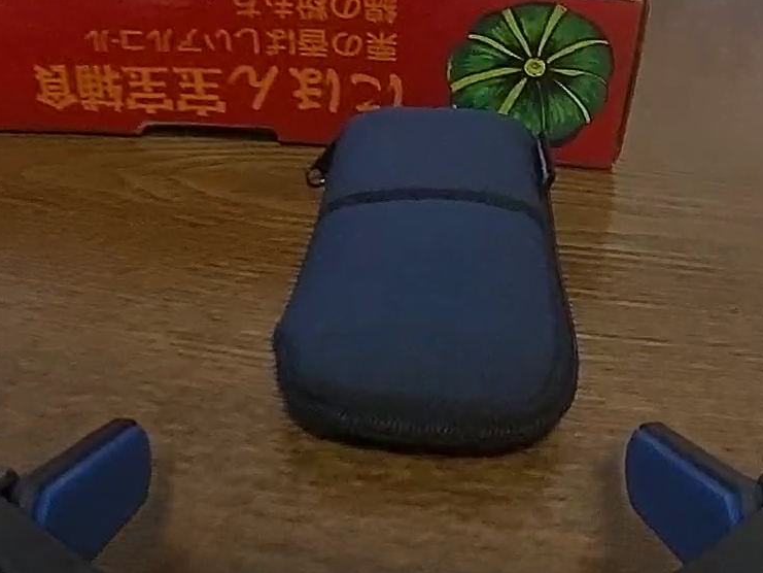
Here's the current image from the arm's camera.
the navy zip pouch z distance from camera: 7.4 inches
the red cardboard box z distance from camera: 11.2 inches
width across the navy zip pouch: 2.7 inches
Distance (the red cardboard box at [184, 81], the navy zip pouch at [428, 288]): 5.9 inches
